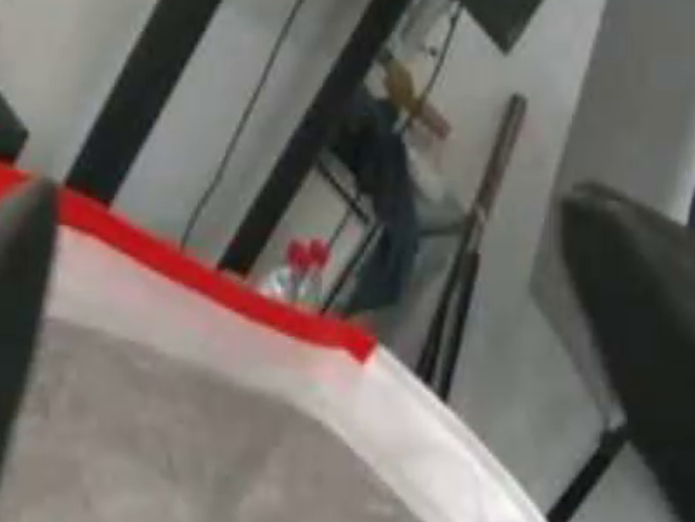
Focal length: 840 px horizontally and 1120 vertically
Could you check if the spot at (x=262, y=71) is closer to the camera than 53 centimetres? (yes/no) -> no
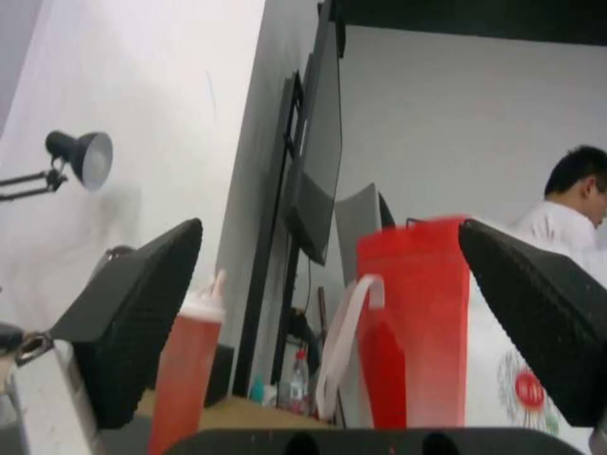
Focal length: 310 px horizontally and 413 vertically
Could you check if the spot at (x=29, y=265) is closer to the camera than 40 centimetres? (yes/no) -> no
